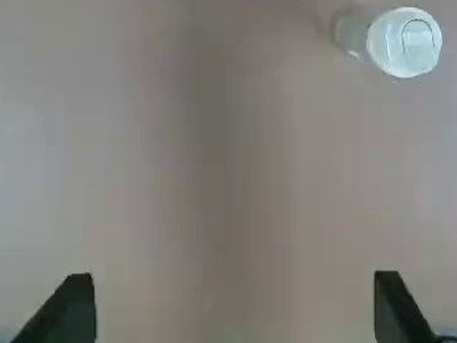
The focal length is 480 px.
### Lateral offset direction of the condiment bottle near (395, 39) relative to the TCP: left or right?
My answer: right.

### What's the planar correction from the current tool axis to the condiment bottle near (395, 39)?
Move the gripper 4.5 inches to the right and 3.2 inches up.

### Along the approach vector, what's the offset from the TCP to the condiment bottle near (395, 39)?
About 9.9 inches.

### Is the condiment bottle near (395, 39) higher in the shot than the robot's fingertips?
Yes.

